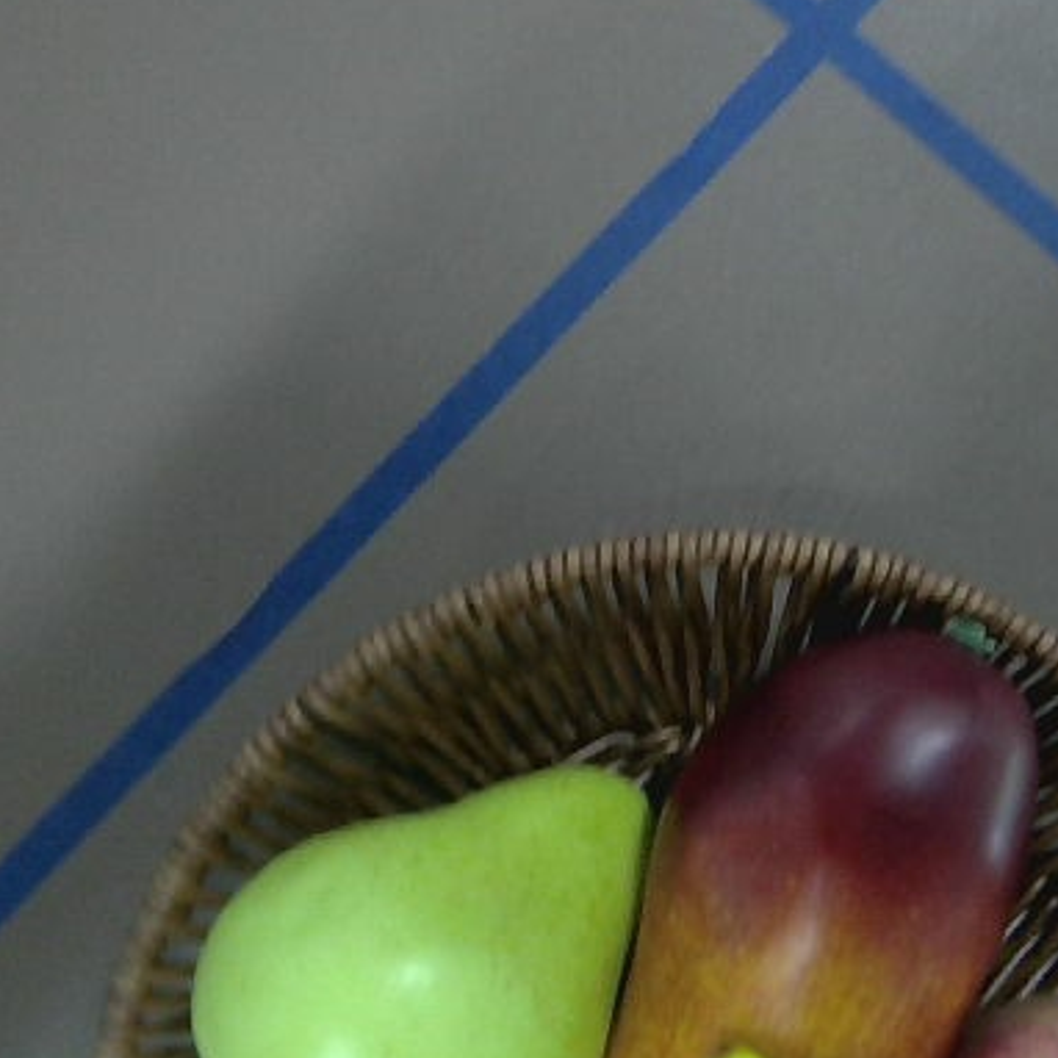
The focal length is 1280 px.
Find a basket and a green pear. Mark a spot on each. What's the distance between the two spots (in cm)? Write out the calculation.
Basket: pixel (607, 652), depth ≈ 26.3 cm
Green pear: pixel (402, 990), depth ≈ 20.8 cm
Difference across the image ≈ 5.7 cm
Depth difference = 26.3 − 20.8 = 5.5 cm
Distance = √(difference across the image² + depth difference²) = √(5.7² + 5.5²) = 7.9 cm
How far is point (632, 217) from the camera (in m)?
0.291
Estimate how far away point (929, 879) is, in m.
0.220
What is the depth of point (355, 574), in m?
0.285
